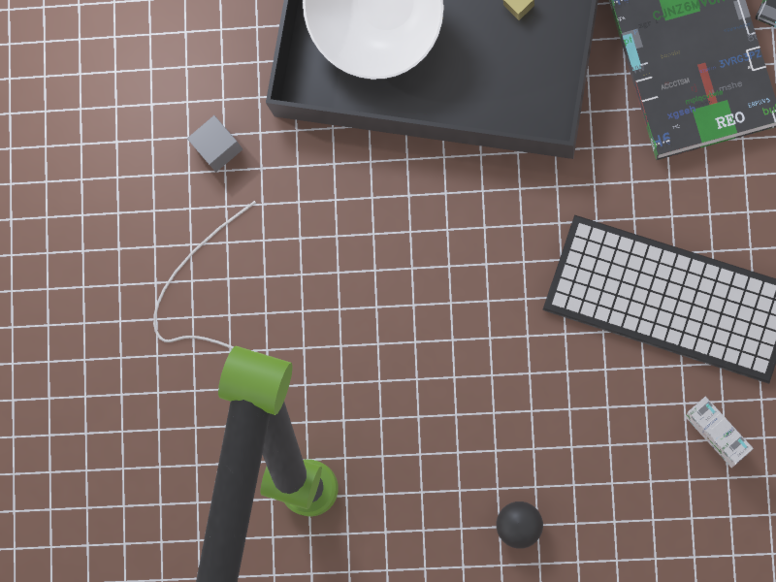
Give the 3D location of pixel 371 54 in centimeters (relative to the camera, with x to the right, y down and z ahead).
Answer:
(-2.1, -31.0, 255.8)

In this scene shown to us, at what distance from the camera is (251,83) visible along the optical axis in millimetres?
2602

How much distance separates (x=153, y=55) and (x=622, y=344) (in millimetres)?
735

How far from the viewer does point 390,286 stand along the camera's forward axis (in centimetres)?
254.1

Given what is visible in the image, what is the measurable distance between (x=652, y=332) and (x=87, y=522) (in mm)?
768

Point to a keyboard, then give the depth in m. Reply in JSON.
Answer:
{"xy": [666, 298], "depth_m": 2.487}

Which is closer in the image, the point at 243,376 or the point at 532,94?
the point at 243,376

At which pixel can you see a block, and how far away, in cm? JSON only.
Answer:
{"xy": [214, 144], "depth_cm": 254.4}

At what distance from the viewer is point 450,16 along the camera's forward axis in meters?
2.586

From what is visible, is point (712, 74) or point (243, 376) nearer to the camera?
point (243, 376)

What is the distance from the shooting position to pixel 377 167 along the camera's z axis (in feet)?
8.423

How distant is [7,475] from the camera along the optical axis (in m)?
2.551

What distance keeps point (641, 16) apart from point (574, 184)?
234 mm

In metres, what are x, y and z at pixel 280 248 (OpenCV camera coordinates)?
(-0.141, -0.055, 2.563)

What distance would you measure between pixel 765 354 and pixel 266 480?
0.655 meters

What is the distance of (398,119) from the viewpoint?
2497 mm

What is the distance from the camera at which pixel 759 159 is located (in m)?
2.520

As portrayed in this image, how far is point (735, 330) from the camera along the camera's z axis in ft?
8.110
